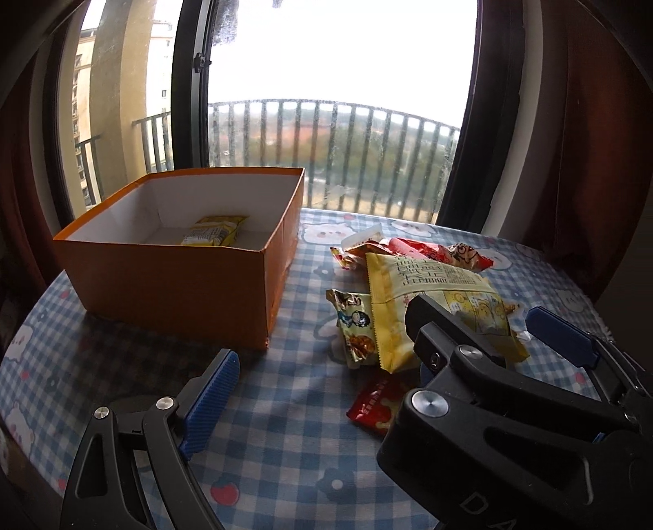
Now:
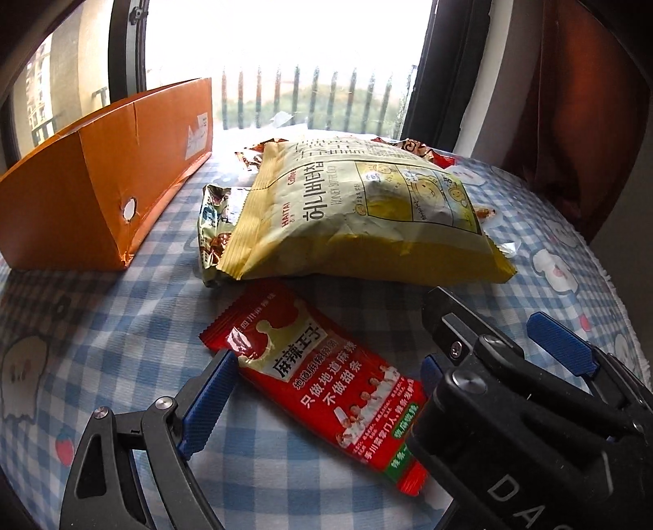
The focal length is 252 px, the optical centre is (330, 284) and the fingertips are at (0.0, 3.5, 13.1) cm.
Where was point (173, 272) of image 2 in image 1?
[313, 357]
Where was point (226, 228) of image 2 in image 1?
[361, 332]
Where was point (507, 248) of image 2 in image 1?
[525, 336]
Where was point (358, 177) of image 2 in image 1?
[448, 307]
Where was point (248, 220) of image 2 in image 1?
[382, 331]
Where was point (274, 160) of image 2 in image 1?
[380, 273]
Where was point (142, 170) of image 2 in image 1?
[279, 271]
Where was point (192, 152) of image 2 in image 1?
[291, 240]
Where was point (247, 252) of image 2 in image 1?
[391, 356]
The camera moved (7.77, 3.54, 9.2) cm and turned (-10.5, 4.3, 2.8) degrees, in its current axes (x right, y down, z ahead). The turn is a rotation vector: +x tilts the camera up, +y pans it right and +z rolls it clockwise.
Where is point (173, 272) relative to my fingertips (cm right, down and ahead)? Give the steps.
Same point in image 1: (313, 357)
Lens distortion: too large to triangulate
Depth by eye: about 15.1 cm
Right of the camera: about -10.9 cm
Down from the camera: about -0.8 cm
From the fingertips = (right, down, depth) - fingertips = (-10.9, -0.8, 15.1) - (0.0, 3.5, 13.1) = (-10.9, -4.3, 2.0) cm
Between the fingers? no
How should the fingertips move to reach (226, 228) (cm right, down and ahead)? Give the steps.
Same point in image 1: (361, 332)
Lens distortion: too large to triangulate
Depth by eye: about 14.6 cm
Right of the camera: about -6.5 cm
Down from the camera: about -3.5 cm
From the fingertips = (right, down, depth) - fingertips = (-6.5, -3.5, 14.6) - (0.0, 3.5, 13.1) = (-6.5, -7.0, 1.5) cm
Between the fingers? no
